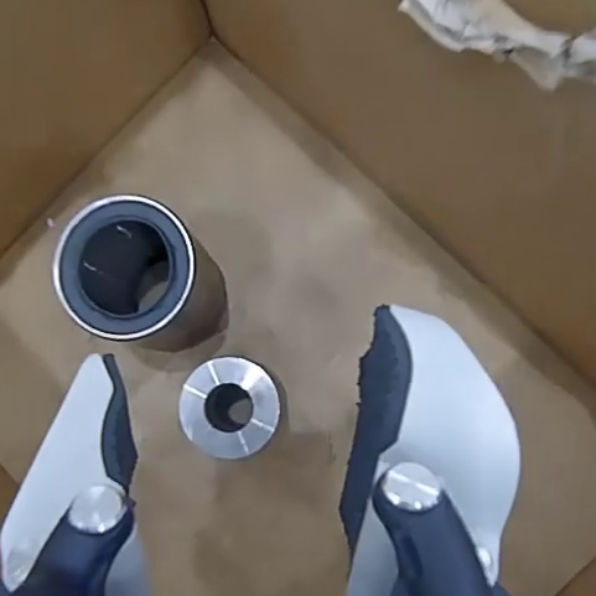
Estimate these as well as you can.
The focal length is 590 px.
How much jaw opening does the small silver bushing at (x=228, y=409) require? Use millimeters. about 38 mm
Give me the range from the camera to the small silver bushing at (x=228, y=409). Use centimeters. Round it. about 23 cm
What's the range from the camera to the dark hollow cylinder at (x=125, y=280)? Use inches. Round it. about 9 in
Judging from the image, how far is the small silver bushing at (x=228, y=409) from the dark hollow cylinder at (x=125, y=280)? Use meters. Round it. about 0.06 m
